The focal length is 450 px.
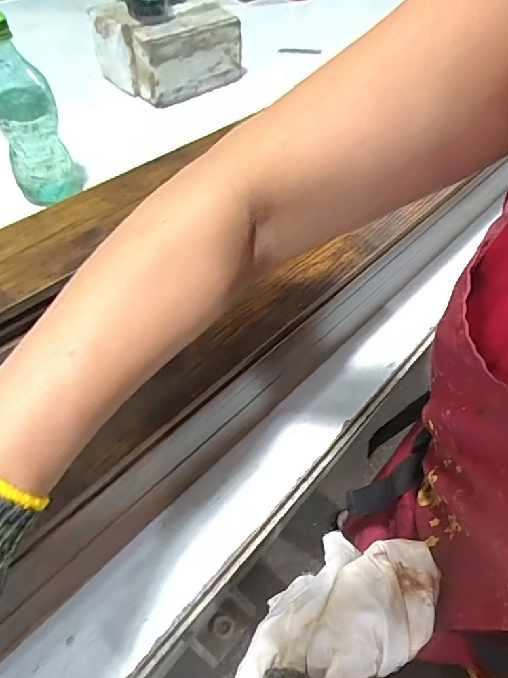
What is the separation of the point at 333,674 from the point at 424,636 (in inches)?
2.30

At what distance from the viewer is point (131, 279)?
9.34 inches

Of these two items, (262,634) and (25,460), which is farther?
(262,634)

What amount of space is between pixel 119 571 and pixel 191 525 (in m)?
0.073

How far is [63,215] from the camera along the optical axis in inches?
20.29

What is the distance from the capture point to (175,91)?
907 millimetres

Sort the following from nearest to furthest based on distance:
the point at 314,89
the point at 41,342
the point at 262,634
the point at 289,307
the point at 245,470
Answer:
the point at 41,342
the point at 314,89
the point at 262,634
the point at 289,307
the point at 245,470

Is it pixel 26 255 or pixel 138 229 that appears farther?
pixel 26 255

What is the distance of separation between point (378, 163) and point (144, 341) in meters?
0.144

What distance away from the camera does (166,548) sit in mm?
399

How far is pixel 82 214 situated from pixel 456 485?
1.483 feet

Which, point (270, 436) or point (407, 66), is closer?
point (407, 66)

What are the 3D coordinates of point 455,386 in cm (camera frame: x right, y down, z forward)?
(11.7, 2.9, 25.3)

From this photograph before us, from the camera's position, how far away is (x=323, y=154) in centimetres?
23.6

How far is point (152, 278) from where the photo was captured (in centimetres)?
23.8

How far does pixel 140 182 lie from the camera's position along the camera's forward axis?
56.9 cm

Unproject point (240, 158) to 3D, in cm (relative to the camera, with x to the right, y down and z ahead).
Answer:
(-0.6, -9.4, 26.5)

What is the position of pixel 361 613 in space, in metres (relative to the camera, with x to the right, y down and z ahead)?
(0.063, 0.162, 0.241)

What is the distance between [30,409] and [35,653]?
0.273 m

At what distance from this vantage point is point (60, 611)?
36.2cm

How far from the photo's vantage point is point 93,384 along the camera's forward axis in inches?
8.59

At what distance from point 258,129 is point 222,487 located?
12.36 inches

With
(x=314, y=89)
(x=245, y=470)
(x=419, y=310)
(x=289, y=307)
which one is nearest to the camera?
(x=314, y=89)
